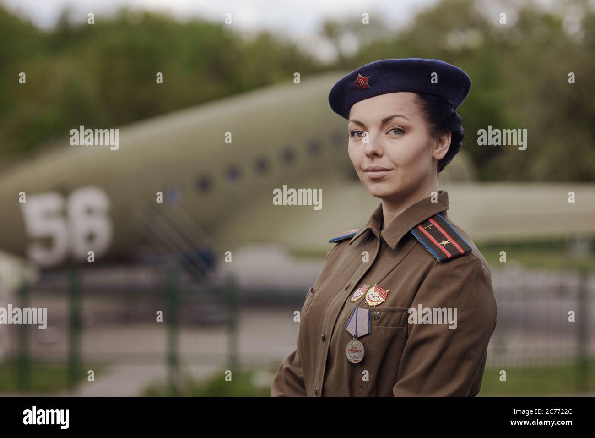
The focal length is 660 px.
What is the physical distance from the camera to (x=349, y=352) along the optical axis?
252 centimetres

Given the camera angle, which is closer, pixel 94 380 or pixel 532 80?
pixel 94 380

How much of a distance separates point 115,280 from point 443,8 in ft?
143

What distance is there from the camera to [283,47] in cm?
6306

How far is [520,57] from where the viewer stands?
3922cm

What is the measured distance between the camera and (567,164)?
1315 inches

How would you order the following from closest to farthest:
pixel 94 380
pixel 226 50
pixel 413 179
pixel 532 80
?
pixel 413 179
pixel 94 380
pixel 532 80
pixel 226 50

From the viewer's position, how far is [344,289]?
271 cm

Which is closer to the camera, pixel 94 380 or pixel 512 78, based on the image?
pixel 94 380

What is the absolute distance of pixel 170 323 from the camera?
35.2 ft

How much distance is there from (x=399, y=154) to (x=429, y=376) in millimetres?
833

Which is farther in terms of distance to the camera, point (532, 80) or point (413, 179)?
point (532, 80)

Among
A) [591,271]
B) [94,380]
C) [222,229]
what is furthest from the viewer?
[591,271]

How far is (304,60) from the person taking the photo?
205 feet

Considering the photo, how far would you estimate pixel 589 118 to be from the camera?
108ft

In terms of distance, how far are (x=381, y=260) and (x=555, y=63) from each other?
3537 cm

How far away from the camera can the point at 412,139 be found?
2529 mm

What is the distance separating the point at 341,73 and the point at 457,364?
46411 mm

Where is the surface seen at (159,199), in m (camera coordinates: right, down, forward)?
(-3.28, -0.45, 15.55)

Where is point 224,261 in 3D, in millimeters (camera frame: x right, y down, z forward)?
(-2374, 1377, 21375)

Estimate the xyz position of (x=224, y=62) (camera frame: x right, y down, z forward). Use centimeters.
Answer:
(-652, -1387, 5831)

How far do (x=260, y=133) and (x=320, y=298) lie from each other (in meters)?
15.2

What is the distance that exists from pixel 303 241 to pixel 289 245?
27.0 inches
